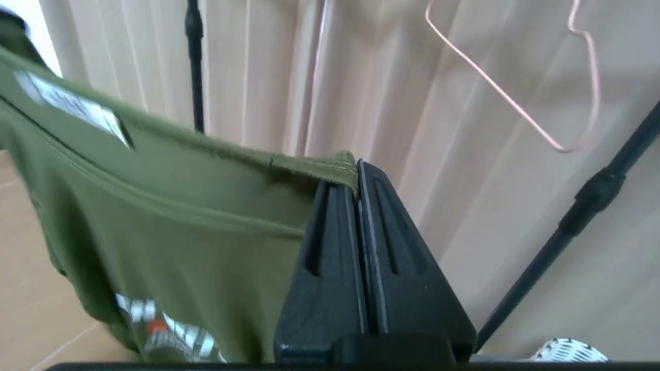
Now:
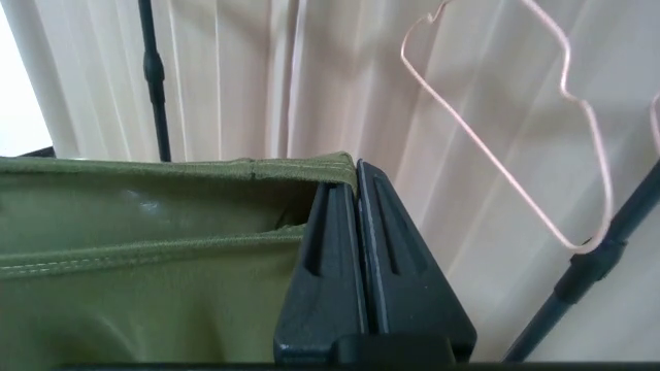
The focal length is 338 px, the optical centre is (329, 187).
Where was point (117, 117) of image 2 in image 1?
[141, 82]
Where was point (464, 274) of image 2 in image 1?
[471, 236]
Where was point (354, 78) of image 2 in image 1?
[378, 45]
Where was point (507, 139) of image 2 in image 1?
[520, 105]
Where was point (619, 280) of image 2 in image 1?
[614, 241]
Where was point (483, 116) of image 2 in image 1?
[498, 83]
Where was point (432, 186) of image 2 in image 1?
[446, 150]
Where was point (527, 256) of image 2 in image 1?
[531, 218]
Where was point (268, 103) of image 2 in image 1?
[293, 68]
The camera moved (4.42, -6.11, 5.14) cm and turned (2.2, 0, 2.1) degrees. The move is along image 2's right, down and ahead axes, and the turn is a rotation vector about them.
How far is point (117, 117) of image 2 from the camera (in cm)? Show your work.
In image 1: (141, 82)
Lens distortion: small
With the camera's turn undone = (141, 82) rotated by (-2.2, 0, -2.1) degrees = (140, 103)
Parallax in x = 140 - 117 = 23 px
Pixels from centre = 140 - 329 = -189 px
Depth = (focal length · move right - pixels from centre · move ahead) / parallax = (338 · 4.42 - (-189) · 5.14) / 23 = (1493.96 - (-971.46)) / 23 = 2465.42 / 23 = 107.2 cm
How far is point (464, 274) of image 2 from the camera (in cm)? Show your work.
In image 1: (471, 236)
Lens distortion: small
With the camera's turn undone = (471, 236) rotated by (-2.2, 0, -2.1) degrees = (474, 244)
Parallax in y = 244 - 274 = -30 px
Pixels from centre = 244 - 187 = 57 px
Depth = (focal length · move down - pixels from centre · move ahead) / parallax = (338 · (-6.11) - 57 · 5.14) / (-30) = (-2065.18 - 292.98) / (-30) = -2358.16 / (-30) = 78.6 cm
